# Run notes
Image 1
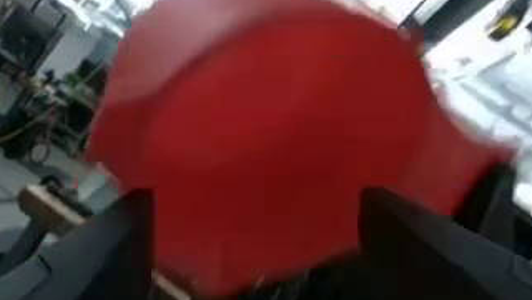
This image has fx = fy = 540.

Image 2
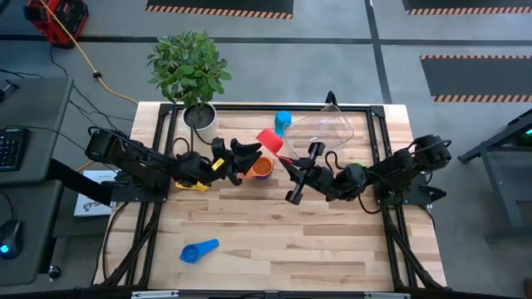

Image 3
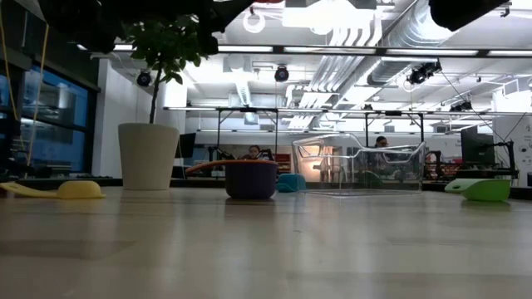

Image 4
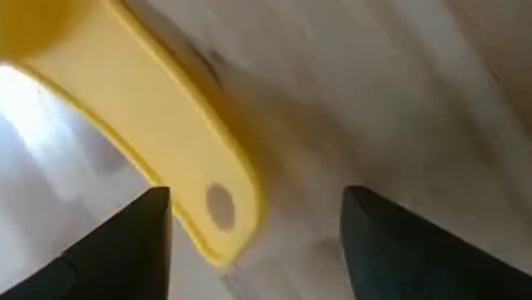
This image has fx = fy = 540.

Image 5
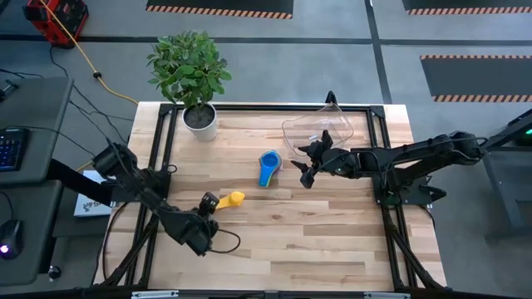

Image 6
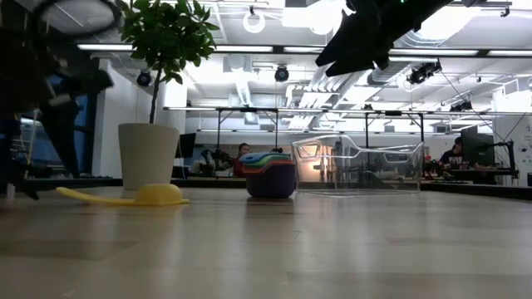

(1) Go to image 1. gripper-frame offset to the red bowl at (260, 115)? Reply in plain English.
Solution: 0.0cm left, 1.5cm up and 1.6cm forward to reach the red bowl at (260, 115).
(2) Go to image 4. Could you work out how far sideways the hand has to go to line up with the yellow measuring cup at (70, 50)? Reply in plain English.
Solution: 5.0cm left, roughly.
